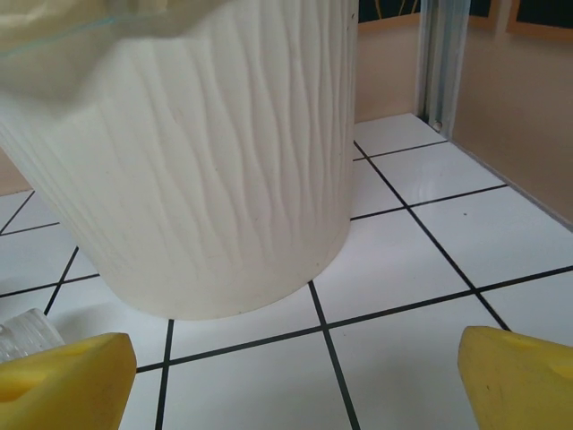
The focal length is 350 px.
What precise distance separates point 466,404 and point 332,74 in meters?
0.178

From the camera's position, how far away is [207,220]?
0.180 meters

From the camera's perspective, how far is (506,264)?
24.0 centimetres

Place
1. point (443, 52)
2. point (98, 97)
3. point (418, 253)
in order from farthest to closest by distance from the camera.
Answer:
1. point (443, 52)
2. point (418, 253)
3. point (98, 97)

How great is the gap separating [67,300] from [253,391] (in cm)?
17.5

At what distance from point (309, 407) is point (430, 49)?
1.459 feet

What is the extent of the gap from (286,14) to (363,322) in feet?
0.567

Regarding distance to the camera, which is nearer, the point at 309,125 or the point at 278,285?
the point at 309,125

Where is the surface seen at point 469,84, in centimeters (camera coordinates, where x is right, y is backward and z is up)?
(22.1, -42.3, 16.2)

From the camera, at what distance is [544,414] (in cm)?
6.3

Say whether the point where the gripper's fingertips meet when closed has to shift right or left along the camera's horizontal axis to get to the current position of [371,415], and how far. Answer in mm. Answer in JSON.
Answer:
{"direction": "right", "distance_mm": 40}

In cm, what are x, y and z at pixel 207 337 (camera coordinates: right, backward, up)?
(-5.1, -22.7, -7.6)

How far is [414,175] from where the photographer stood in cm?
34.8

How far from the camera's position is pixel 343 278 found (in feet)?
0.825

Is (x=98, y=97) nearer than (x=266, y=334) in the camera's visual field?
Yes

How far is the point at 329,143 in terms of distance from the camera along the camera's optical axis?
0.201 meters

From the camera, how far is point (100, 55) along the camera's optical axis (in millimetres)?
121

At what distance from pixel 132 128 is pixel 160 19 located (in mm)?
41

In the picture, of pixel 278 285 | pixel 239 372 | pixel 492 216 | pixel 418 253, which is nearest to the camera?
pixel 239 372

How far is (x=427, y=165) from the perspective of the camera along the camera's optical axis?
359 mm

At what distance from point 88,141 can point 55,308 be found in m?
0.184

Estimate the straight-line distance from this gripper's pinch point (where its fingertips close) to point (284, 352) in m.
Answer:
0.126

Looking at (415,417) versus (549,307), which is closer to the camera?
(415,417)

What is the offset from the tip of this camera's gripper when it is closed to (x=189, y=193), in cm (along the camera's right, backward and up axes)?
(-4.8, -7.5, 4.6)

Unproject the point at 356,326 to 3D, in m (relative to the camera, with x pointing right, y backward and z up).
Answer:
(0.043, -0.218, -0.066)

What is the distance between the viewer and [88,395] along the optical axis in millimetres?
75

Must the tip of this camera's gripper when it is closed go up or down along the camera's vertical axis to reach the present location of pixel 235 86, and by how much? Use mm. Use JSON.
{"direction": "up", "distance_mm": 88}
